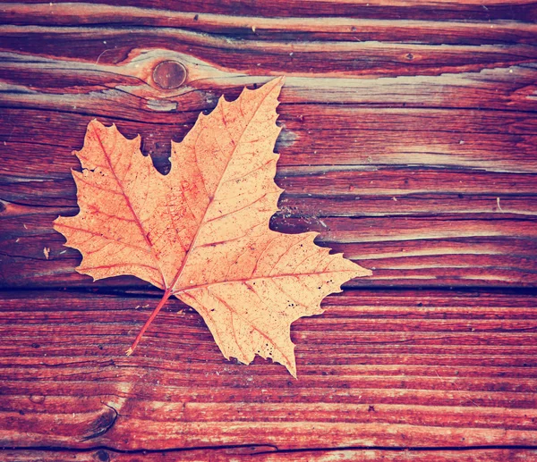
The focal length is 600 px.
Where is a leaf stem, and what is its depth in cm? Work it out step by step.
Position in the image: (149, 321)
Endpoints: (127, 355), (171, 288)
Span in pixels = √((171 - 127)² + (355 - 288)²) = 80 px
True span ≈ 3.8 cm
Distance = focal length × true span / span in pixels = 600 × 3.8 / 80 = 28.5 cm
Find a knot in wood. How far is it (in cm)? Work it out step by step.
Position in the image: (169, 74)
Endpoints: (153, 76), (185, 72)
Span in pixels = √((185 - 153)² + (76 - 72)²) = 32 px
True span ≈ 1.6 cm
Distance = focal length × true span / span in pixels = 600 × 1.6 / 32 = 30.0 cm
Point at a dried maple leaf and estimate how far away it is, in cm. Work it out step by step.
Position in the image: (205, 228)
Endpoints: (87, 134), (315, 314)
Span in pixels = √((315 - 87)² + (314 - 134)²) = 290 px
True span ≈ 13.6 cm
Distance = focal length × true span / span in pixels = 600 × 13.6 / 290 = 28.1 cm
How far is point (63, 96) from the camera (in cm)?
30.8
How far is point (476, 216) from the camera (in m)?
0.32
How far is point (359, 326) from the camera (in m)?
0.32
